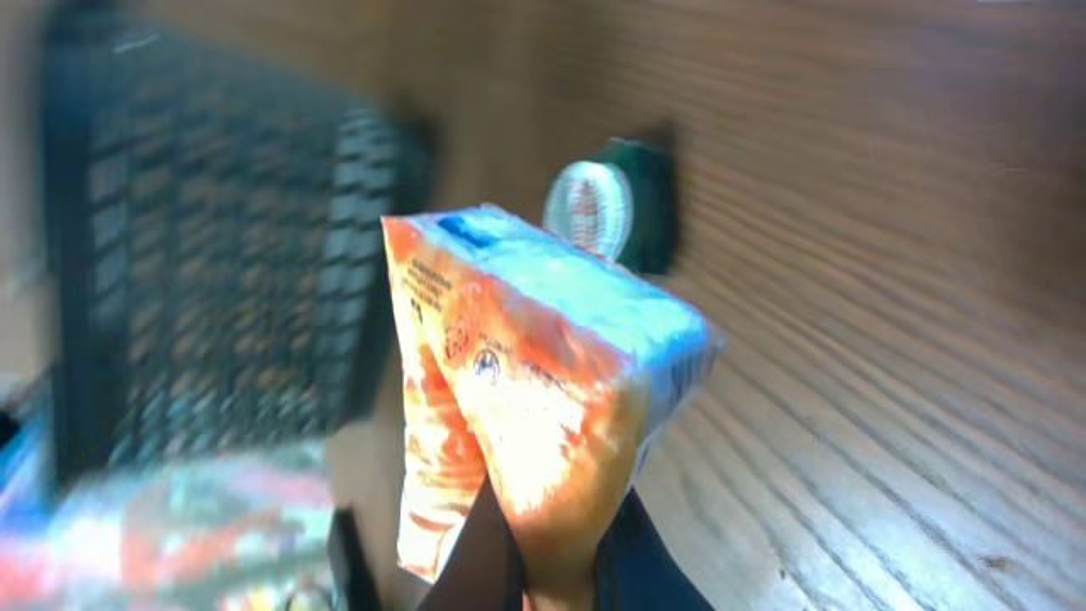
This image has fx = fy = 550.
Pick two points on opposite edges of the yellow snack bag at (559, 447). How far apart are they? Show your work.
Actual size ~ 4.7 cm
Edge pixels: (551, 235), (565, 571)
Size in pixels = sqrt((565 - 551)**2 + (571 - 235)**2) = 336 px
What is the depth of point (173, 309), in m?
0.433
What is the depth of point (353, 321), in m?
0.534
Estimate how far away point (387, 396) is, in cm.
57.0
